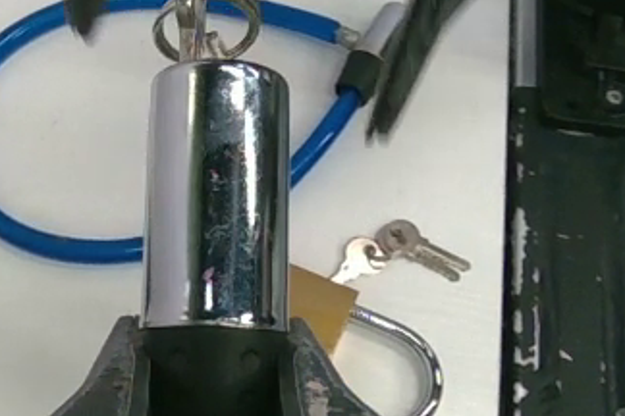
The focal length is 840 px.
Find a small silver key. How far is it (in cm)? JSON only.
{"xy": [402, 243], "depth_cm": 40.3}
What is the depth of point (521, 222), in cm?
41.0
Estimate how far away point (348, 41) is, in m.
0.453
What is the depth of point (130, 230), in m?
0.413
